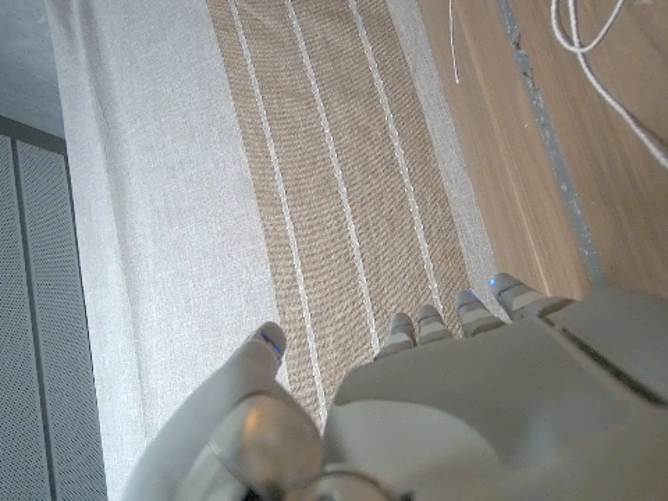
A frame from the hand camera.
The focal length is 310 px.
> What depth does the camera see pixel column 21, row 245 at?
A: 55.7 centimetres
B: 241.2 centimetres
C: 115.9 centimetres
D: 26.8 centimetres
C
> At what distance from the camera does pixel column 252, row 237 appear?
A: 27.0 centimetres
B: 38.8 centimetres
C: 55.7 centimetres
C
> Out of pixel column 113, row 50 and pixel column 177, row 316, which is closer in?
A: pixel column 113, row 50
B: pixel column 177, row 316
B
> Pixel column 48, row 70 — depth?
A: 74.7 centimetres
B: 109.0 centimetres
B
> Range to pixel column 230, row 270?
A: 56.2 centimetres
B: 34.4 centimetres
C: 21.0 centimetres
A
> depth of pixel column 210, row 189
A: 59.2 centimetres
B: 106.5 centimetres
A
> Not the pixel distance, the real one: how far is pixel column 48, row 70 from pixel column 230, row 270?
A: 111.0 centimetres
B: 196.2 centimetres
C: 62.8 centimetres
A
